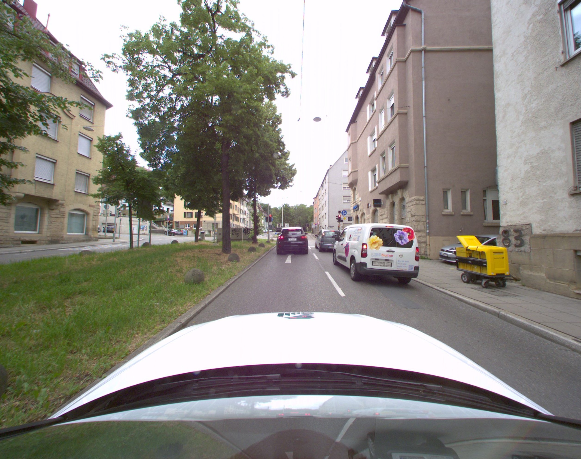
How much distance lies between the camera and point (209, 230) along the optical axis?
53519 millimetres

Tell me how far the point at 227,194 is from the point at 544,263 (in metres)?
11.5

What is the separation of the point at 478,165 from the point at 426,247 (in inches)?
212

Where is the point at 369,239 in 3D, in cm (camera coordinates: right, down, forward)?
(225, 29, 634)

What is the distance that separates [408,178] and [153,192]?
14.0m

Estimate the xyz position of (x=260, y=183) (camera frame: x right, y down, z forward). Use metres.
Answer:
(-1.83, -2.76, 13.66)

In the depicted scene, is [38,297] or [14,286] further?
[14,286]

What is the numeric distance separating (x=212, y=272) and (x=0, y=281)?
4410 mm

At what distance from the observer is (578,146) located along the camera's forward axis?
5.16 m

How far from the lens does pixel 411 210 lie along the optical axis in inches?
493

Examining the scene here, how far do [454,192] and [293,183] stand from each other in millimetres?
10658

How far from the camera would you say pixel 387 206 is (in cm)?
1622

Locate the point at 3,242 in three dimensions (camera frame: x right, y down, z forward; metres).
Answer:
(-18.00, 0.80, 14.23)

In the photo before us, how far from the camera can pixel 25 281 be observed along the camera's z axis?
4879 millimetres

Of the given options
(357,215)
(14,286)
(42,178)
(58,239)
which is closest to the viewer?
(14,286)

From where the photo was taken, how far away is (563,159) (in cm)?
539

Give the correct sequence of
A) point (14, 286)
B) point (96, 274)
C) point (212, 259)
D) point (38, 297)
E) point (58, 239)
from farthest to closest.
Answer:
point (58, 239), point (212, 259), point (96, 274), point (14, 286), point (38, 297)

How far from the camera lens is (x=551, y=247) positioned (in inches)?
220

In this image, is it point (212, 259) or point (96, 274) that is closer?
point (96, 274)

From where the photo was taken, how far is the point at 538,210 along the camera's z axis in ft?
19.6

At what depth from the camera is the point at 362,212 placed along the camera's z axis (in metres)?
22.2

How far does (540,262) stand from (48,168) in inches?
1049

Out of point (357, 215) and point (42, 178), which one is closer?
point (42, 178)
